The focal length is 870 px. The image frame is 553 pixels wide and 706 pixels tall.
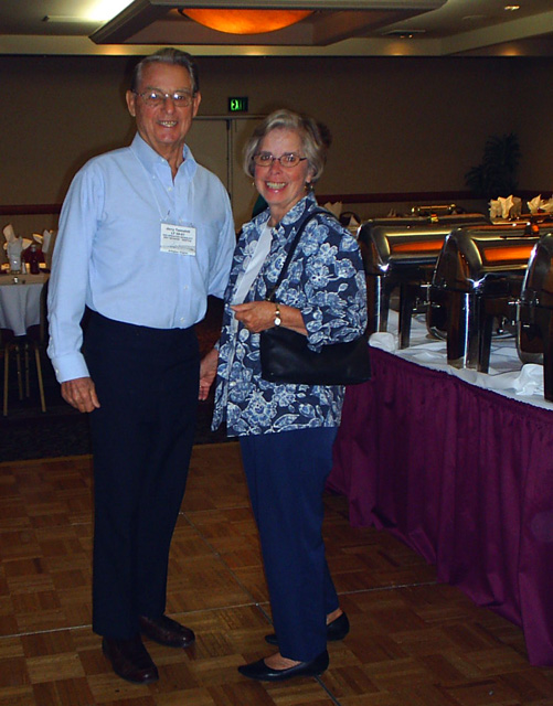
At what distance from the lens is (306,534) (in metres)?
1.98

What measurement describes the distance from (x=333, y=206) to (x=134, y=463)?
18.4 feet

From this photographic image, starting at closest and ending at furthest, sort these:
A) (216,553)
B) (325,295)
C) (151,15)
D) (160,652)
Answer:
(325,295) < (160,652) < (216,553) < (151,15)

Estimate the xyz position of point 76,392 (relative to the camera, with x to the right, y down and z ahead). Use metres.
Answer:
(-0.44, 0.09, 1.93)

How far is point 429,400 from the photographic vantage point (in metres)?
2.67

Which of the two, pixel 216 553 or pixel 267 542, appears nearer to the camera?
pixel 267 542

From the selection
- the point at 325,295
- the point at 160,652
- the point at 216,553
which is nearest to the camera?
the point at 325,295

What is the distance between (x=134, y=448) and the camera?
2031 mm

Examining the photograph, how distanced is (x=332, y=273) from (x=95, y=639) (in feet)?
3.93

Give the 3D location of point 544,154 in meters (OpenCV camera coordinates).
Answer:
(3.43, -2.54, 11.20)

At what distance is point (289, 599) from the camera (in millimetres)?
1990

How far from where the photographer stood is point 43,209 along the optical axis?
10312mm

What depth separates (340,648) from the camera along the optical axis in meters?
2.25

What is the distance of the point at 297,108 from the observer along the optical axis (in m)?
11.1

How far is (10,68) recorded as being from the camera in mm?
10016

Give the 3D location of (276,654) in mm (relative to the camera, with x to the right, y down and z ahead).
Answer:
(0, 727, 2105)

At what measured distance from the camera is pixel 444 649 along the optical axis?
7.35 ft

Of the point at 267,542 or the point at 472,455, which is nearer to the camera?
the point at 267,542

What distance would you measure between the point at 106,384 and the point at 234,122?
946cm

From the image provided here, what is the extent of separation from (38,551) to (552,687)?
1680 mm

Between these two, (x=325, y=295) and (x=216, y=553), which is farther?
(x=216, y=553)

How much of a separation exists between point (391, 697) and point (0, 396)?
3.99 meters

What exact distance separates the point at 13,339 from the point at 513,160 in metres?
8.33
